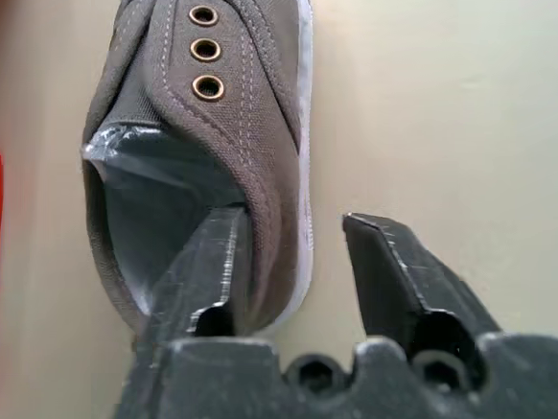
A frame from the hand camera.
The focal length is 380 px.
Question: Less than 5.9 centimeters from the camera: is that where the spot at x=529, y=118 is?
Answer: No

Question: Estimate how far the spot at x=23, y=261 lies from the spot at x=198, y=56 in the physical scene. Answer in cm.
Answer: I get 17.6 centimeters.

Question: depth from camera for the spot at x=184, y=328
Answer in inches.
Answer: Depth: 2.3 inches.

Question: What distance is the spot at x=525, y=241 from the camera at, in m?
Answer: 0.145 meters, roughly.

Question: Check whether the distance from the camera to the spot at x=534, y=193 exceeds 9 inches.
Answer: No

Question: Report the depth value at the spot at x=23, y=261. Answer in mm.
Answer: Around 206 millimeters.

